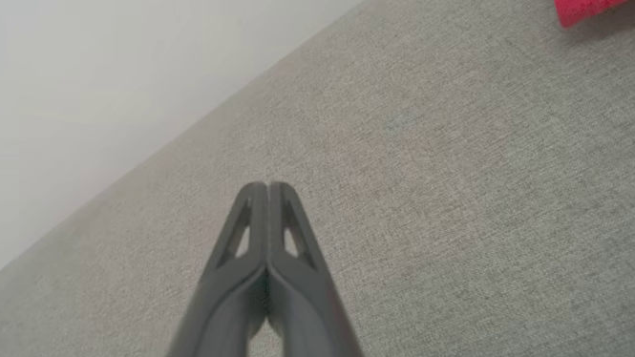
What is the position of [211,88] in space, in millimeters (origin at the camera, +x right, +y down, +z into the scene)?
(-143, -122, 617)

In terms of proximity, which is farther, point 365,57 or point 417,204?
point 365,57

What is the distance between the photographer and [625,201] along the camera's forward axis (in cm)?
18.0

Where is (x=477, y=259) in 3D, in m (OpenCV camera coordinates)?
(0.062, 0.031, 0.198)

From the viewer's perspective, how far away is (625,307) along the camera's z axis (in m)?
0.16

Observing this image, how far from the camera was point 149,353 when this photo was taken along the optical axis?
0.885ft

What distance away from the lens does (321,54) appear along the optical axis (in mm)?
365

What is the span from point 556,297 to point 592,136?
6.8 cm

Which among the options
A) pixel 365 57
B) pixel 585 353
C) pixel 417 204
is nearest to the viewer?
pixel 585 353

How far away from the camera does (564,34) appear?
0.24m

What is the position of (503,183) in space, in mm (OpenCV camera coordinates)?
(78, 1, 209)

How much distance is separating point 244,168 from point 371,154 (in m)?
0.10

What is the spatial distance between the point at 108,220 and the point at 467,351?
1.116 feet

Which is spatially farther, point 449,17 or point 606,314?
point 449,17

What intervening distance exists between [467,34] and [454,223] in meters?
0.13

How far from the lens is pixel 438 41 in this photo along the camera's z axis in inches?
11.51

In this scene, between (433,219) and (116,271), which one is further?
(116,271)

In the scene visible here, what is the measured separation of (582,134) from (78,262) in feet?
1.28

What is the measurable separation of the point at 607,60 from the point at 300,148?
168mm

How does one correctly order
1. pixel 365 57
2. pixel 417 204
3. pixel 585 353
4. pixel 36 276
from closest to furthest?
pixel 585 353, pixel 417 204, pixel 365 57, pixel 36 276

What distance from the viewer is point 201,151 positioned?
38.7 centimetres

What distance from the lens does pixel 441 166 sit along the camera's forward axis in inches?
9.12

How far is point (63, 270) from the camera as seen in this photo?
1.354 ft
